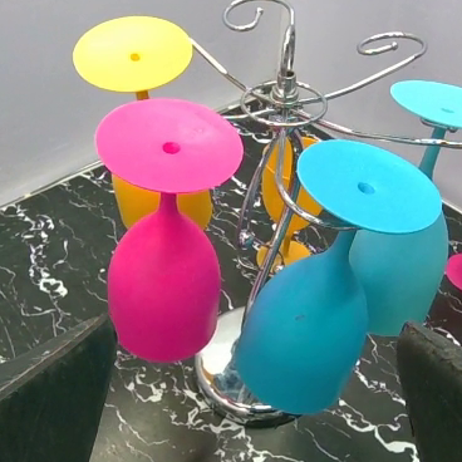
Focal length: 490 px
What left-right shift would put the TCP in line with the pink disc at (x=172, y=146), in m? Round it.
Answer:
0.05 left
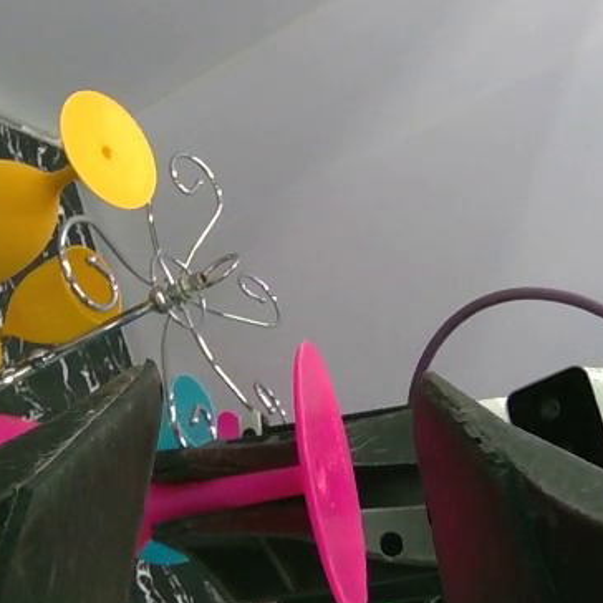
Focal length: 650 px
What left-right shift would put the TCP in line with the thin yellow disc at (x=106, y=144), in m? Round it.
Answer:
0.11 left
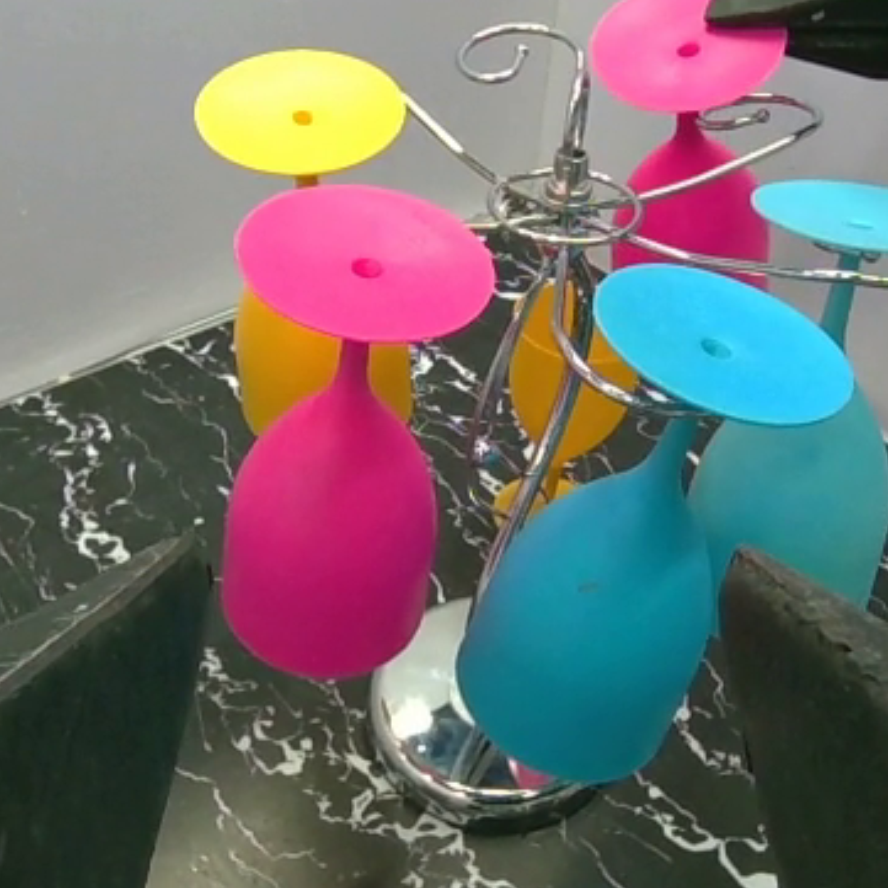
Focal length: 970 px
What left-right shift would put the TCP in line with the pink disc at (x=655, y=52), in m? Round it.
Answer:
0.07 right
